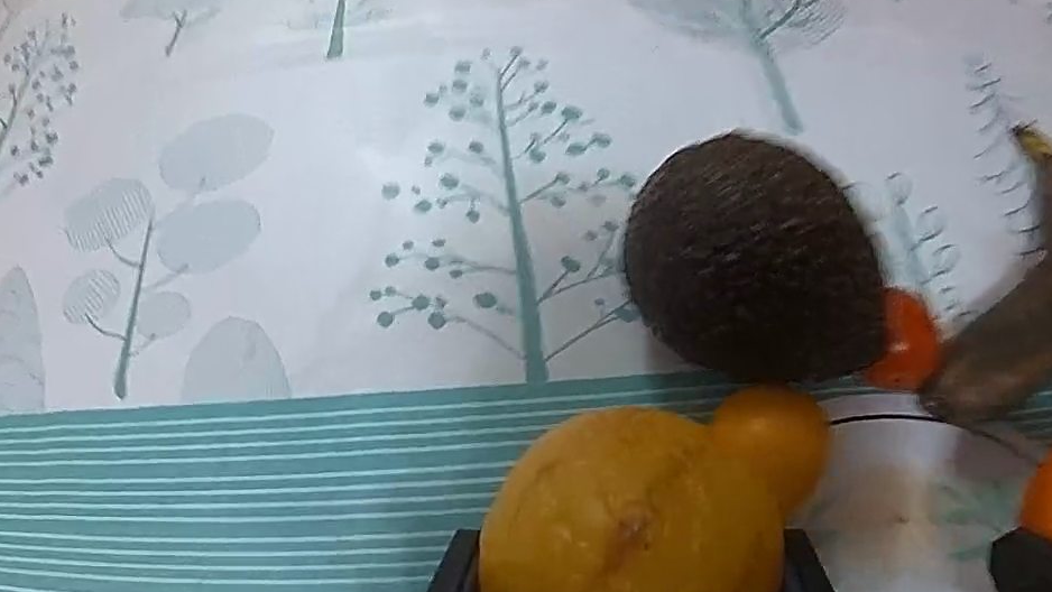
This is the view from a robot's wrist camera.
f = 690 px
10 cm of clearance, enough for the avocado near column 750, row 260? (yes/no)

Yes.

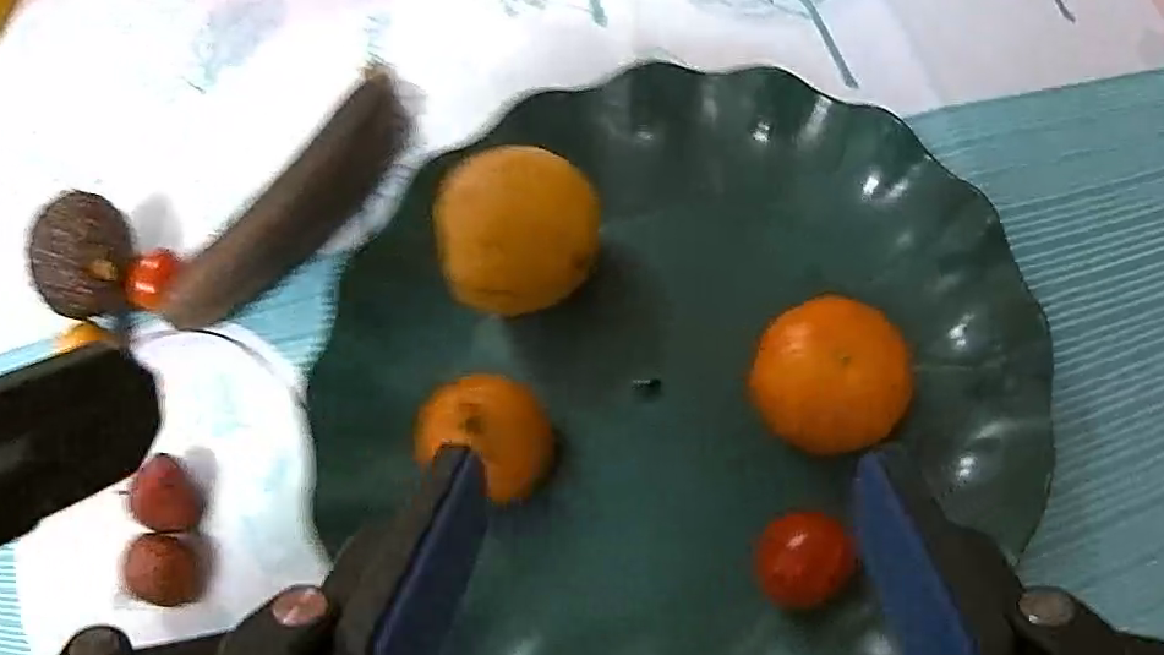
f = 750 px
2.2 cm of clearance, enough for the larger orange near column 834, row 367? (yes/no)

No.

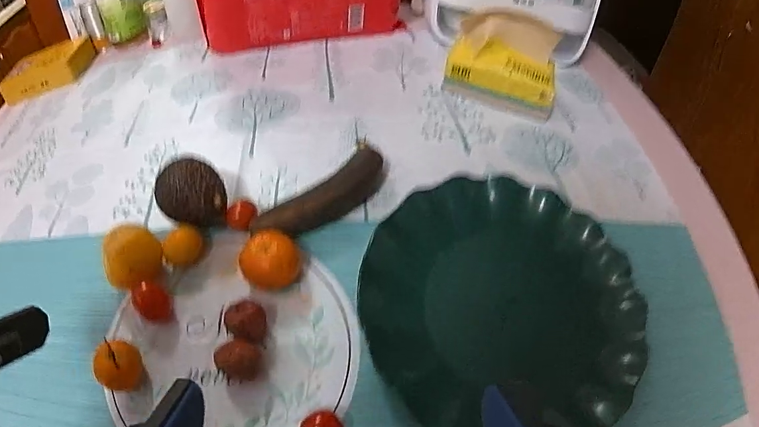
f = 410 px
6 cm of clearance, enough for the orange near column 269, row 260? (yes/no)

Yes.

